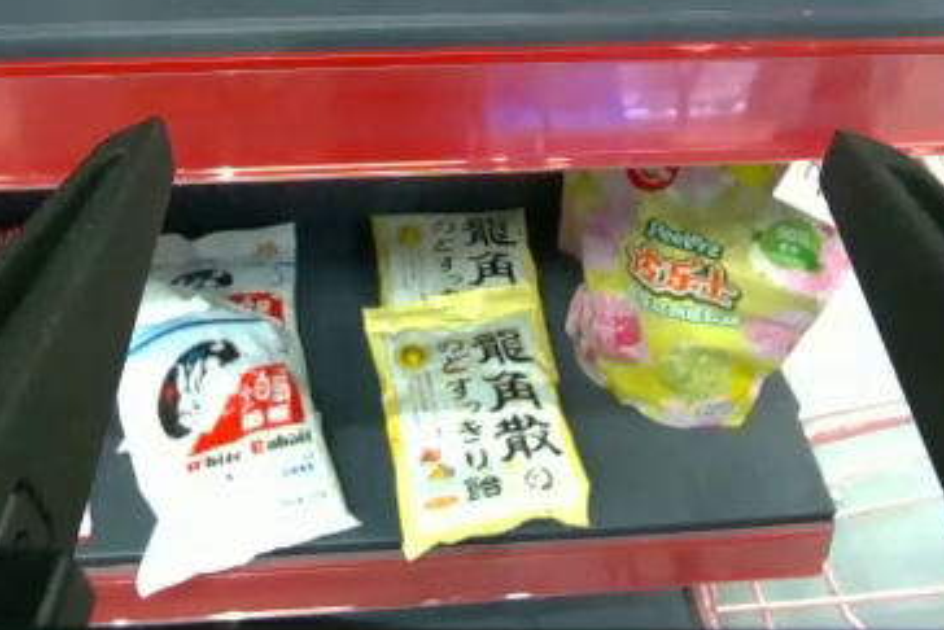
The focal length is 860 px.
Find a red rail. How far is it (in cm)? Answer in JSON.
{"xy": [390, 112], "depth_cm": 25.9}
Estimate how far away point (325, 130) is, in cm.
25.9
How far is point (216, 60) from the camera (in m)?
0.251
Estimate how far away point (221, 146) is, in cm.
25.9
